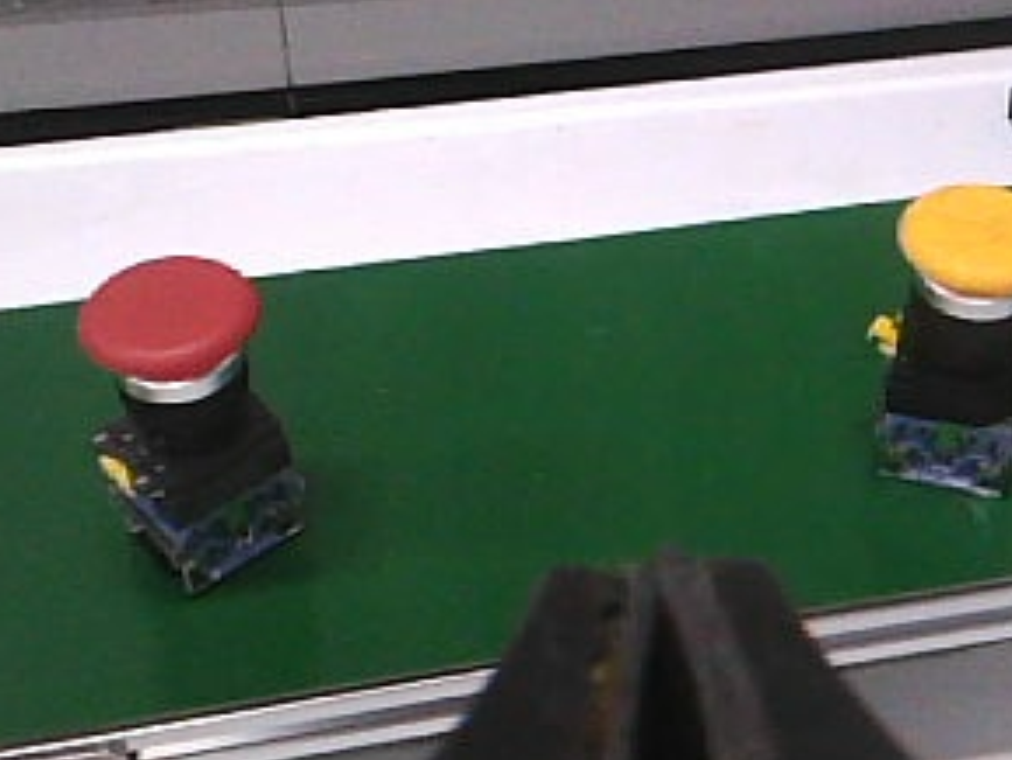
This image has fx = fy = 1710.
- If this photo were printed on thin paper, held up to a light and viewed from the back, on which side would the red button at (169, 316) be: right or left? Return JSON.
- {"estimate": "right"}
- Listing the red button at (169, 316) and the yellow button at (978, 239) by position from left to right, someone accidentally reversed the order. Which ended up last, the red button at (169, 316) or the yellow button at (978, 239)? Return JSON.
- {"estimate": "the red button"}
